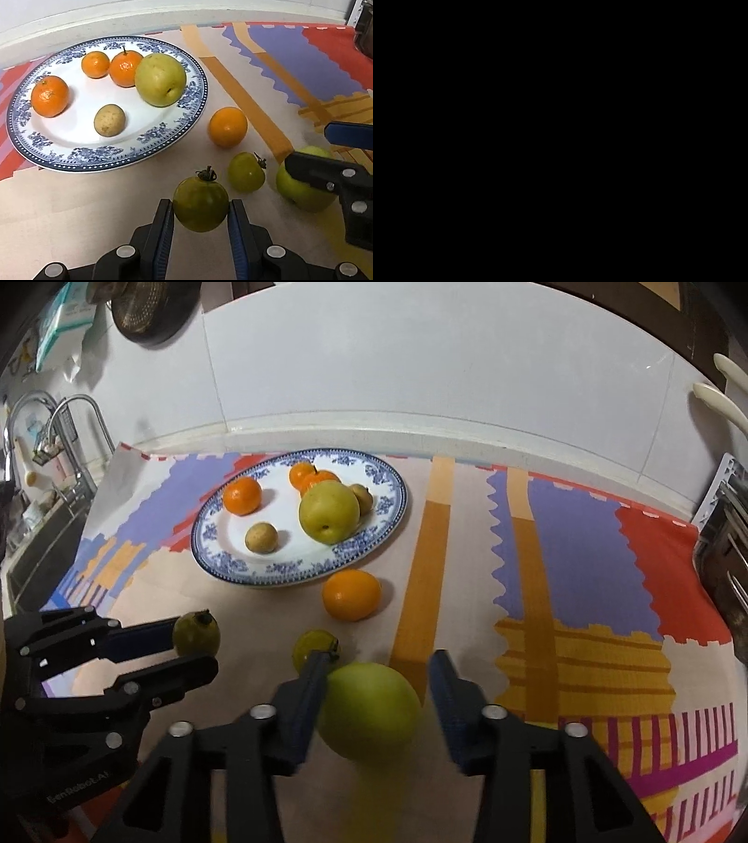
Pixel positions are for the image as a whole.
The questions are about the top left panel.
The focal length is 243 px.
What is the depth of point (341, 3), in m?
0.416
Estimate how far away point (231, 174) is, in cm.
17.6
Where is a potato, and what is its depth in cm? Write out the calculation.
Location: (110, 121)
Edge pixels: (98, 133), (122, 109)
Apparent size = sqrt((122 - 98)^2 + (133 - 109)^2) = 34 px
Physical size ≈ 2.8 cm
Distance from the camera = focal length * physical size / apparent size = 243 * 2.8 / 34 = 20.0 cm
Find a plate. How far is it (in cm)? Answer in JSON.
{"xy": [61, 149], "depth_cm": 18.0}
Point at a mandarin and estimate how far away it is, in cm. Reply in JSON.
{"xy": [49, 95], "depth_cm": 19.4}
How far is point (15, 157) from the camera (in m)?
0.177
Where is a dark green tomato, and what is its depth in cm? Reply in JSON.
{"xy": [201, 208], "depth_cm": 10.9}
